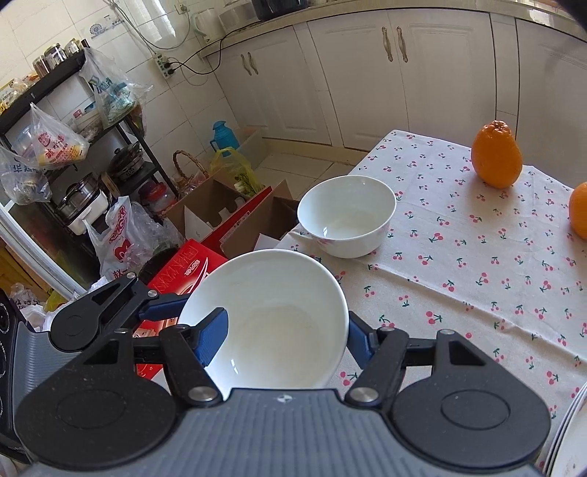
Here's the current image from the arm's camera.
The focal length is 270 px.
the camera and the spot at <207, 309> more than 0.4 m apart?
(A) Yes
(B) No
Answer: B
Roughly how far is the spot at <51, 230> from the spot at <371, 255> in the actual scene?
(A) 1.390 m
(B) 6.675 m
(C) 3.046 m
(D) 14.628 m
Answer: A
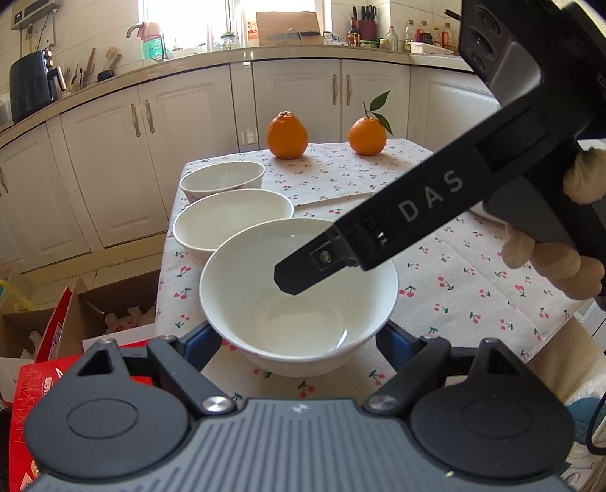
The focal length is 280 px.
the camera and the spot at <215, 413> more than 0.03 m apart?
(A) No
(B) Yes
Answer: B
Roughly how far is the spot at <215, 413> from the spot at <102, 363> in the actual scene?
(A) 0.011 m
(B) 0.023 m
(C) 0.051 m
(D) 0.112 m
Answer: C
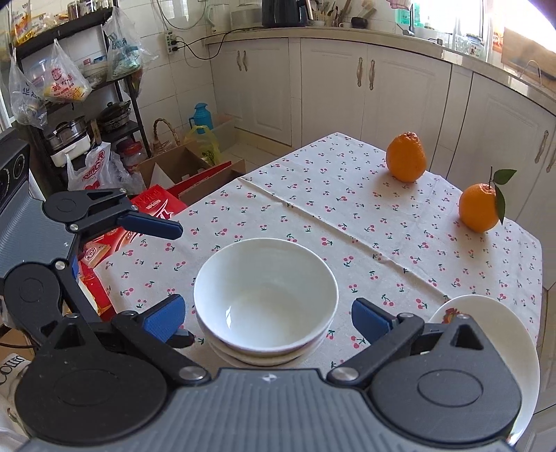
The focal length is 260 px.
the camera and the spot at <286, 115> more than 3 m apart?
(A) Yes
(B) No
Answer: B
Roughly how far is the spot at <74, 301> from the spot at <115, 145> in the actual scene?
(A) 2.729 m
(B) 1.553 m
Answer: B
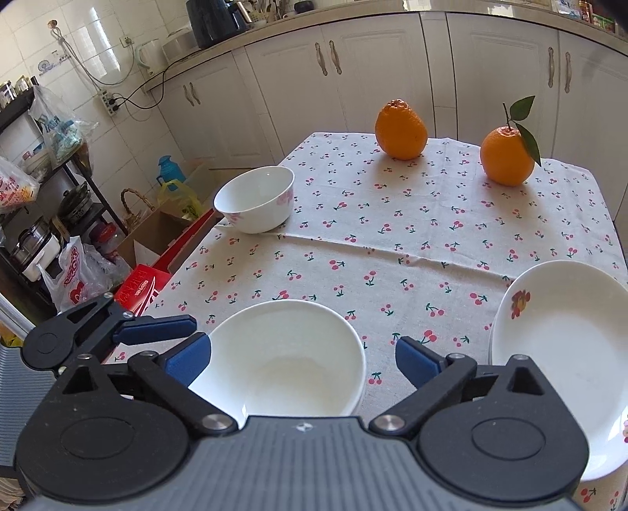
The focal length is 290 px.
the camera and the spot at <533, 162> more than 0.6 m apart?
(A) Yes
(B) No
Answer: B
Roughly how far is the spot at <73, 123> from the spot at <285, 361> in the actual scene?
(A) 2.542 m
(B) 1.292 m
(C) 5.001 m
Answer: B
